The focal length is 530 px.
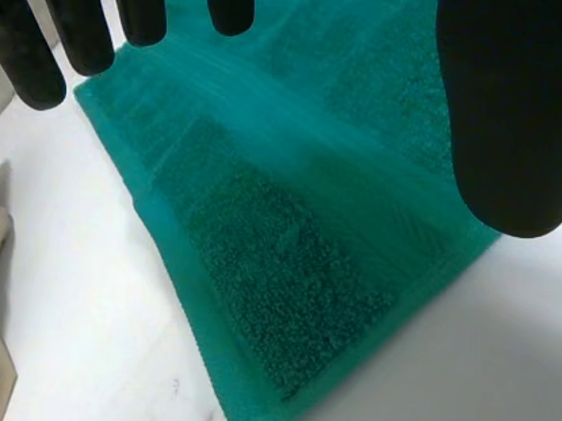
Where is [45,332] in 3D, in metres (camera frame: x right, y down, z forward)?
(-0.128, 0.067, 0.281)

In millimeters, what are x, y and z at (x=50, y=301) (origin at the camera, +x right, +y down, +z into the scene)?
(-132, 52, 295)

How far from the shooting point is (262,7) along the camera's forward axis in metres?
0.344

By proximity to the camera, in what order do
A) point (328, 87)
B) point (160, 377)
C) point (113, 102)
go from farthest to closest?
1. point (113, 102)
2. point (328, 87)
3. point (160, 377)

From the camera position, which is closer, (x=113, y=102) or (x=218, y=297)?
(x=218, y=297)

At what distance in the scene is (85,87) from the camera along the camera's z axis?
18.22 inches

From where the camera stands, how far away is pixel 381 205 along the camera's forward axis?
0.681 ft

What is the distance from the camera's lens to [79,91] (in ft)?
1.538

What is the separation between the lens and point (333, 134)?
242 millimetres

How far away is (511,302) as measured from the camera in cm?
16.2

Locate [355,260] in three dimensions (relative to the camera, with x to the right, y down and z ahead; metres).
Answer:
(0.027, 0.018, 0.199)

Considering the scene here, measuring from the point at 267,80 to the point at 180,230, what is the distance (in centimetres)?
9.9

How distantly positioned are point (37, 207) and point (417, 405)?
1.047ft

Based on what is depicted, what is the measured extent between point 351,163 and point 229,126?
3.49 inches

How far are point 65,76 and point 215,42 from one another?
0.264m

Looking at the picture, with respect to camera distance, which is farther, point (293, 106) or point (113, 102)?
point (113, 102)

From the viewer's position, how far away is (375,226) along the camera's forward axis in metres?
0.203

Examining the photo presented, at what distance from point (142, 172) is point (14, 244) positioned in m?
0.130

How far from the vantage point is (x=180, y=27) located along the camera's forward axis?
0.407 meters

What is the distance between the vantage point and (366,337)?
178 mm

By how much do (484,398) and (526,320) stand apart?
0.99 inches

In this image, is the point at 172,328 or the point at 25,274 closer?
the point at 172,328

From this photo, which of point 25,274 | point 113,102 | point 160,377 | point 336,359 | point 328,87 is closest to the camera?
point 336,359
